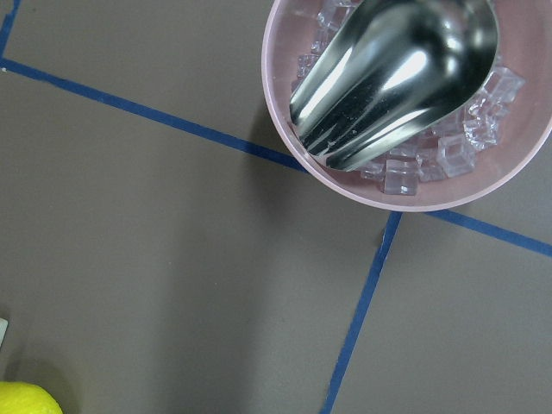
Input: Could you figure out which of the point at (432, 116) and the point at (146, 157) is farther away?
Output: The more distant is the point at (146, 157).
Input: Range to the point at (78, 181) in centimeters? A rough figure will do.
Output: It's roughly 38 cm from the lens.
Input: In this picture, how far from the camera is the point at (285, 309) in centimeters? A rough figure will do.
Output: Roughly 37 cm from the viewpoint.
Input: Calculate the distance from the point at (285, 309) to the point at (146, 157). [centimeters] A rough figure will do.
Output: I'd say 19 cm.
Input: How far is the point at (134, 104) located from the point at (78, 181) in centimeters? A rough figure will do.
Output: The distance is about 9 cm.
